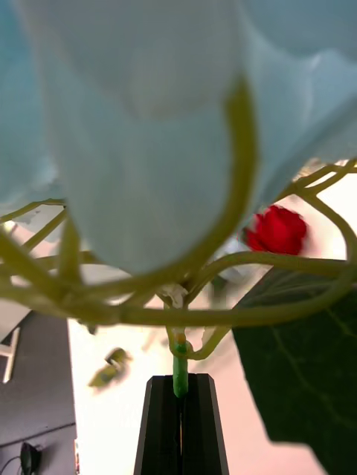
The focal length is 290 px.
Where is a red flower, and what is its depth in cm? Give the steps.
Location: (278, 230)
Opposite edges: (255, 226), (306, 232)
Span in the image = √((306 - 255)² + (232 - 226)²) = 51 px
Physical span ≈ 6.9 cm
Distance = focal length · physical span / span in the image = 290 · 6.9 / 51 = 39.2 cm
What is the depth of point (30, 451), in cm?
179.2
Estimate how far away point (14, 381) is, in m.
2.573
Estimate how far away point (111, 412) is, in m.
0.510
